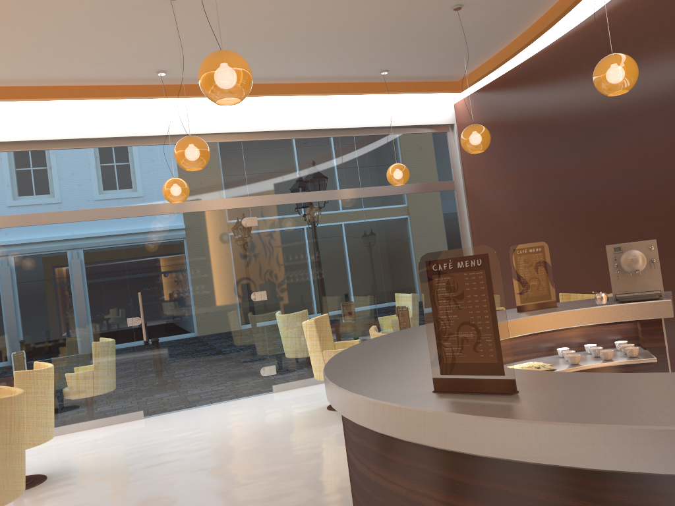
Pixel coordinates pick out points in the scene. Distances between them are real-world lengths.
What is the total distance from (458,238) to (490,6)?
370 centimetres

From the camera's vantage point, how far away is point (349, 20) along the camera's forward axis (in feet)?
19.4

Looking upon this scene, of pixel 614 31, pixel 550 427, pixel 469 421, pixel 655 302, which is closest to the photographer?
pixel 550 427

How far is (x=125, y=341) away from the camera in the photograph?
7.19m

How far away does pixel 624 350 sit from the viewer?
3.29 m

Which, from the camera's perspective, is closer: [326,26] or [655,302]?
[655,302]

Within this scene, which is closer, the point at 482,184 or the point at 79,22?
the point at 79,22

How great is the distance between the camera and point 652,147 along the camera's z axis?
17.8 feet

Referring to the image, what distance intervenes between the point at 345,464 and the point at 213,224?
161 inches

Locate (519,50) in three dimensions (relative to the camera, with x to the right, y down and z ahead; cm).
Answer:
(219, -244, 705)

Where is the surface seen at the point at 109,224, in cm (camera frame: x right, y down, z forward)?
(-282, -35, 723)

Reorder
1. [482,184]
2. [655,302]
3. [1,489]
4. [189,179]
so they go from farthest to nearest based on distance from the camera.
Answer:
1. [482,184]
2. [189,179]
3. [1,489]
4. [655,302]

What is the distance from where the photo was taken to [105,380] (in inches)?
279

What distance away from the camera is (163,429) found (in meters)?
6.51

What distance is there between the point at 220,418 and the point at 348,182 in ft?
12.0

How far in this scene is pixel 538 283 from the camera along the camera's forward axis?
11.9ft

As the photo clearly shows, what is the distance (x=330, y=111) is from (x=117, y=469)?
17.4ft

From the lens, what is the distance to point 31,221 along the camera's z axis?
22.7 feet

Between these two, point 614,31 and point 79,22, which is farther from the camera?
point 614,31

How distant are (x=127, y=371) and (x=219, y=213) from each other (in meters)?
2.29

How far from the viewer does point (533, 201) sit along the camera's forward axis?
744 centimetres

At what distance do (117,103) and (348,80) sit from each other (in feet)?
9.67

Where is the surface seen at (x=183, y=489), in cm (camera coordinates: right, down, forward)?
(-117, 180, 444)
